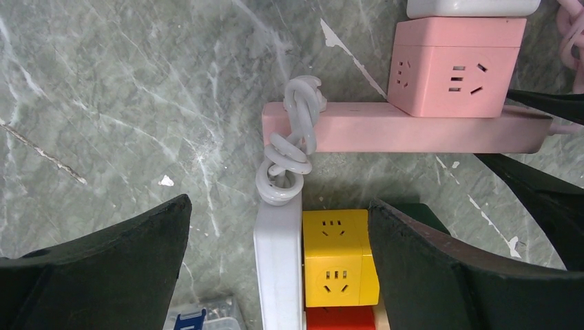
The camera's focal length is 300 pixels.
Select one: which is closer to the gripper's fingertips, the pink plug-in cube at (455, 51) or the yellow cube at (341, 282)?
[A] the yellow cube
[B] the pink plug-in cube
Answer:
[A] the yellow cube
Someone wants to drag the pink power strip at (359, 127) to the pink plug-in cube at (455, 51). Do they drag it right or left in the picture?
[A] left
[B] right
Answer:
[B] right
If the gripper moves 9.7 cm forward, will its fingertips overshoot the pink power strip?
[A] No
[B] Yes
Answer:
[B] Yes
